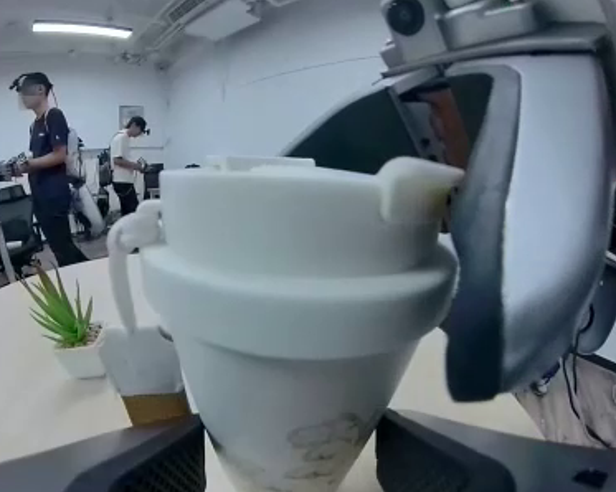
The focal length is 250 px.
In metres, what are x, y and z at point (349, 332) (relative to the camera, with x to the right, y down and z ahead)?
(0.006, 0.012, 0.034)

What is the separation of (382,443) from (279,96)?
124.50 inches

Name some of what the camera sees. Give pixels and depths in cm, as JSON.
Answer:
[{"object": "bottle", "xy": [298, 405], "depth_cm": 4.3}]

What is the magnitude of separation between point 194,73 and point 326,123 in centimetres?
462.8

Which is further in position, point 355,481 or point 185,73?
point 185,73

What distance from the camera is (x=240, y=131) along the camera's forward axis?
307.5cm

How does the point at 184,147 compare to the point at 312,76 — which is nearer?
the point at 312,76

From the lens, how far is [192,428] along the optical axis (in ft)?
0.19

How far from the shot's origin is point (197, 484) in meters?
0.06

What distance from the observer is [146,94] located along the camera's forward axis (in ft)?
11.88

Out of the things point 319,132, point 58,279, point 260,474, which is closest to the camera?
point 260,474

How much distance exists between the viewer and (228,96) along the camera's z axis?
10.106 ft

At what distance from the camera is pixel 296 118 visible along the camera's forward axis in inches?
102.97

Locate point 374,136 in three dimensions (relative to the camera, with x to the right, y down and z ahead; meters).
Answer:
(0.031, -0.052, 0.116)

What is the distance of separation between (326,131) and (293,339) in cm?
11.0

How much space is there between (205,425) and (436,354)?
0.31 m

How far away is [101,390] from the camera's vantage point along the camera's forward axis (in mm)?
176

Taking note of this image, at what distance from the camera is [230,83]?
3027 millimetres
